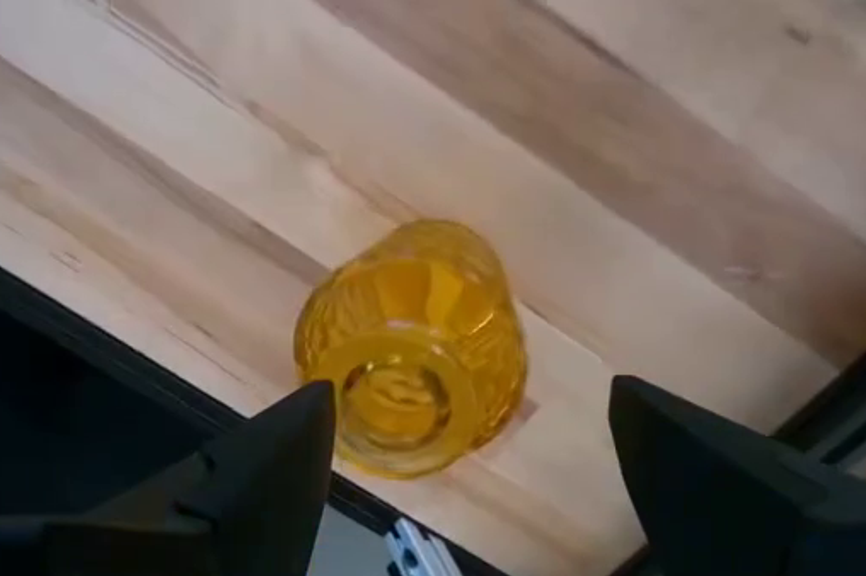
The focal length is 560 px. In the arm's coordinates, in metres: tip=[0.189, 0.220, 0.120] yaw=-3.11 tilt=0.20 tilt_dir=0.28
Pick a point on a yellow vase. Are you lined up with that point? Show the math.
Yellow vase: at (394, 368)
Spot straight below the gripper: (508, 230)
Offset right in the picture: about -0.024 m
Offset up in the picture: about -0.012 m
Picture right, in the arm's axes = (cos(yaw), sin(yaw)) = (cos(-3.11), sin(-3.11)) = (-1.000, -0.032)
Picture up, in the arm's axes = (-sin(yaw), cos(yaw)) = (0.032, -1.000)
Move = offset right * picture right + offset up * picture up = -0.024 * (-1.000, -0.032) + (-0.012) * (0.032, -1.000) = (0.024, 0.013) m
Target = tip + move = (0.189, 0.220) + (0.024, 0.013) = (0.213, 0.233) m
Length of the move = sqrt(0.024^2 + 0.013^2) = 0.027 m
Lined up (within 0.02 m)? 0.027 >= 0.02, so no
